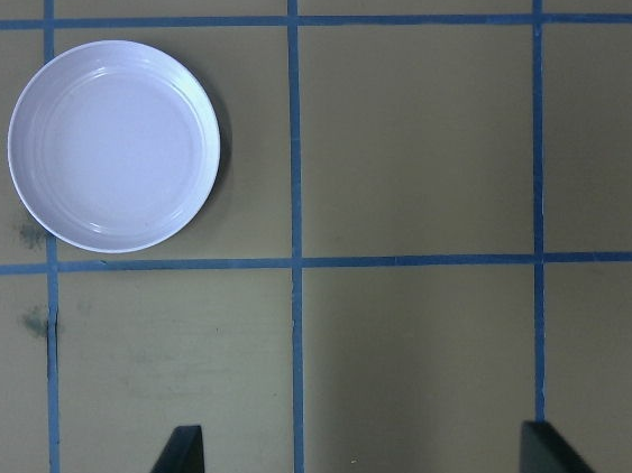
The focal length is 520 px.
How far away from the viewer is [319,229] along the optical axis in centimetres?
51.2

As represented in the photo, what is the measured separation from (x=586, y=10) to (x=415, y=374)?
1.315ft

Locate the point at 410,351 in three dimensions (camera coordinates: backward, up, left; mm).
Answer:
(-510, -114, -93)

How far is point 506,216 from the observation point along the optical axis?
1.682 feet

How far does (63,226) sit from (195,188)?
0.129 metres

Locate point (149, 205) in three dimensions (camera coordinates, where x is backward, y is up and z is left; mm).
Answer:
(-509, 30, 162)

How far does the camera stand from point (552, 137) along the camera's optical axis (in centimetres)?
51.4

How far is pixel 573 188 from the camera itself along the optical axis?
1.684 ft

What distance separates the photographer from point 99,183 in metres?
0.509

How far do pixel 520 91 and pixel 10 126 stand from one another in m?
0.489

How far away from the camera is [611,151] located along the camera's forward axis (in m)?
0.514

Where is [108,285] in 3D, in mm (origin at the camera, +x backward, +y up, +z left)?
(-510, -48, 204)

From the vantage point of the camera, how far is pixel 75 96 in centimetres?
50.6

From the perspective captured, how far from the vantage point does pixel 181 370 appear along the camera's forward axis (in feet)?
1.670

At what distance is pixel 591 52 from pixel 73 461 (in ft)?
2.143

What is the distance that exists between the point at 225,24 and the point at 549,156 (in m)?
0.346

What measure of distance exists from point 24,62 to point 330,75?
0.302 metres

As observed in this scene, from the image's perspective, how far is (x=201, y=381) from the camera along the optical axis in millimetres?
509
